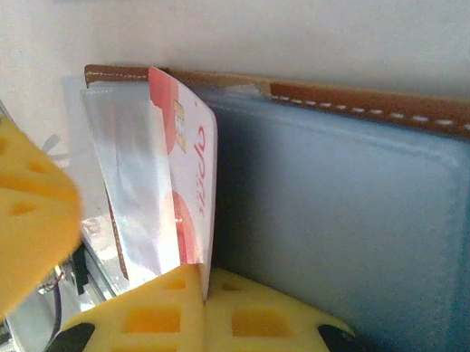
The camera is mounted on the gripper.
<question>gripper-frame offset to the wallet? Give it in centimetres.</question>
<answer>The gripper-frame move from the fingertips to the wallet is 2.4 cm right, 4.0 cm up and 1.9 cm back.</answer>
